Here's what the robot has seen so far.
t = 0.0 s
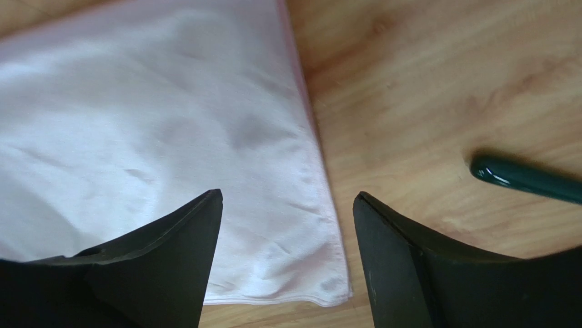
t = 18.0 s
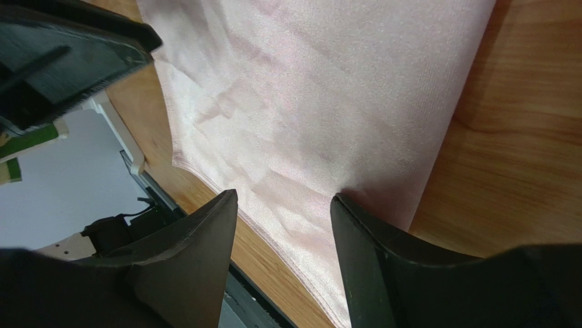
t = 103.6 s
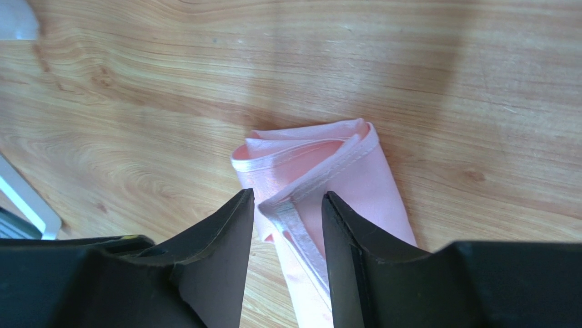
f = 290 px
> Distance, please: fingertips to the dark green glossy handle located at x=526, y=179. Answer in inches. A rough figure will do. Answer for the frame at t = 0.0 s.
5 inches
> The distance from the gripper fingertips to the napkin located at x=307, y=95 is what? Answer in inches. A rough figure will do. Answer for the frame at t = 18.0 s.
2 inches
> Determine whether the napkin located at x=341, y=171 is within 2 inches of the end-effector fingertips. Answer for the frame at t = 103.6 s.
Yes
